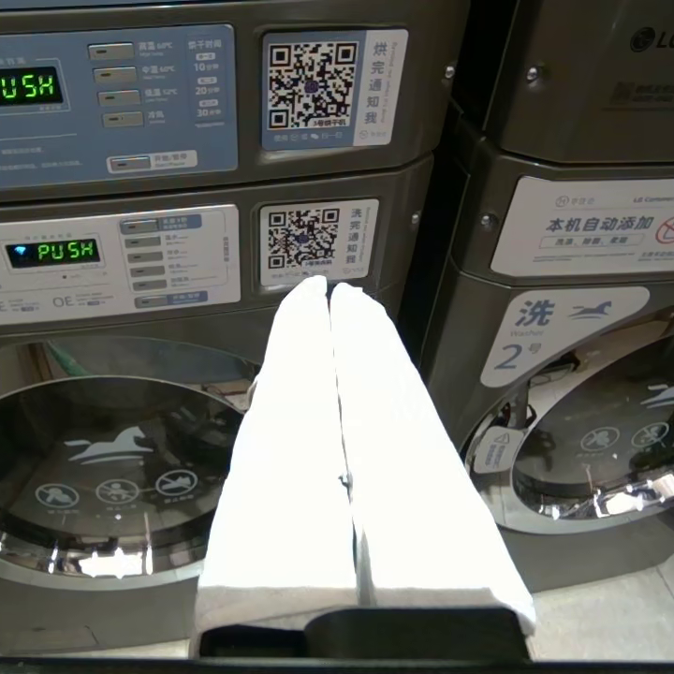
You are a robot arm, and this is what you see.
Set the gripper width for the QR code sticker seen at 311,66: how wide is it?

6.3 cm

